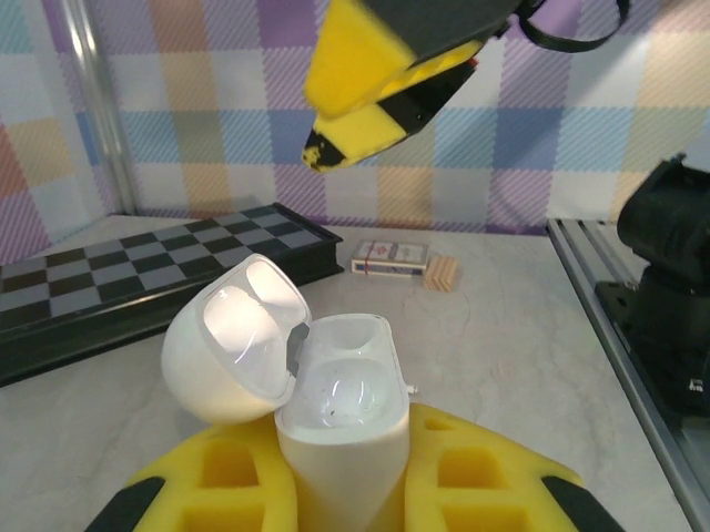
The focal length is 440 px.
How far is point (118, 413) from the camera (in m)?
0.330
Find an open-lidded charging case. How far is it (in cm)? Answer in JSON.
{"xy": [247, 355], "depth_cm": 6.9}
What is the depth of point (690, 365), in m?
0.342
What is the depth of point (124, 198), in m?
0.800
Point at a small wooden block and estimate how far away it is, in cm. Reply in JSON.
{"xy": [439, 277], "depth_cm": 48.6}
